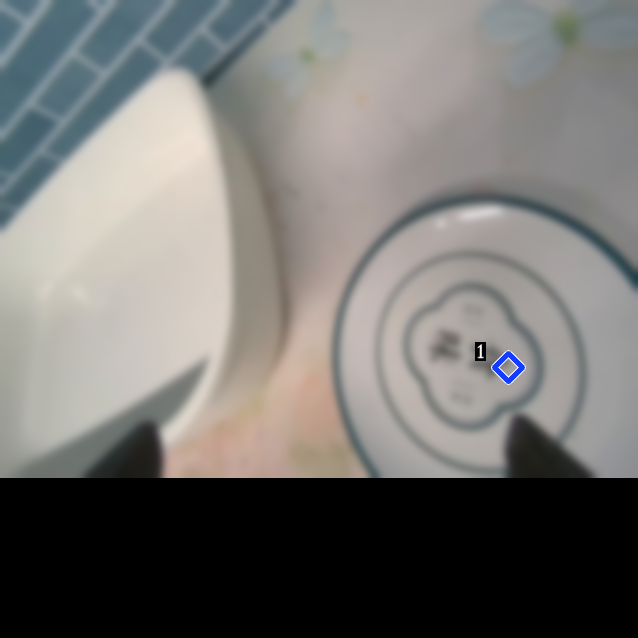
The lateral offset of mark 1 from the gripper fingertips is 4.3 in right.
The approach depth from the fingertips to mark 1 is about 3.8 in.
